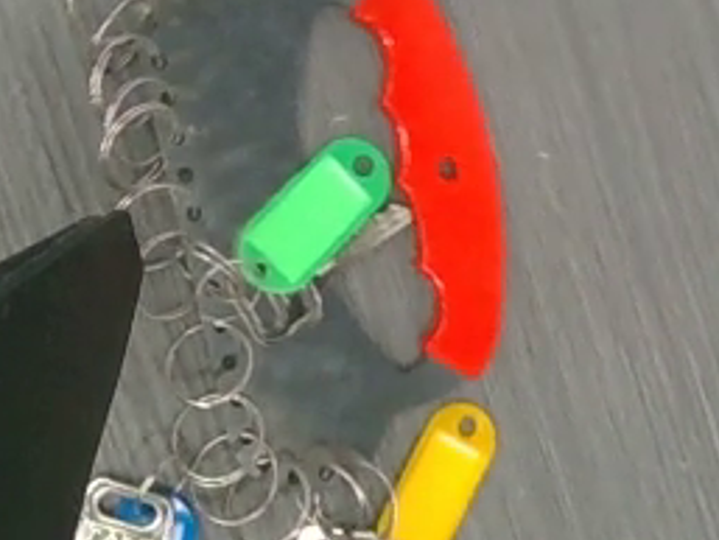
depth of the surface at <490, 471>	0.321 meters.
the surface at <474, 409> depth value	0.316 meters.
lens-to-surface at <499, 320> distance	0.318 meters.
